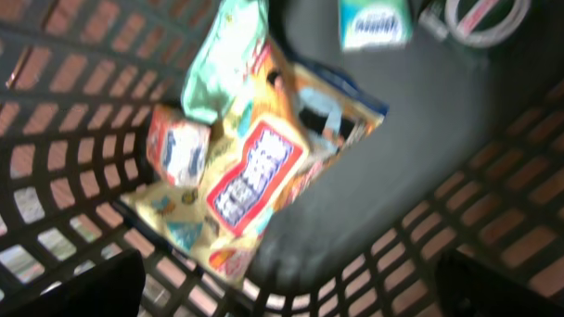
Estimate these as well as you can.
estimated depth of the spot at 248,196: 9.0 inches
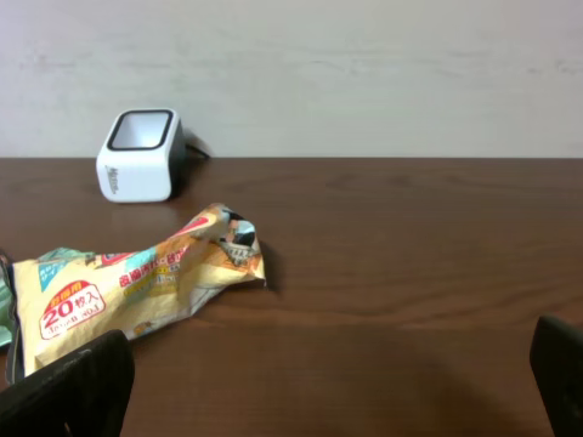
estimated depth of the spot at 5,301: 12.6 inches
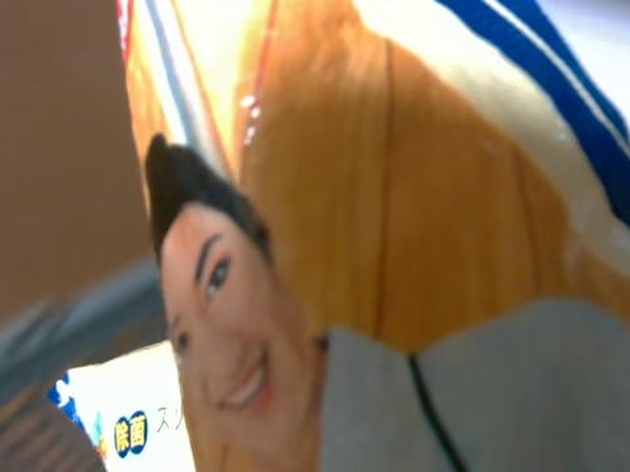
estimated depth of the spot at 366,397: 2.4 inches
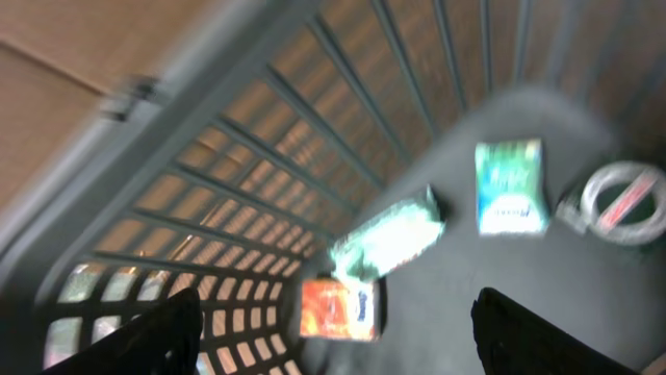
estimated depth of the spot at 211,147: 7.5 inches
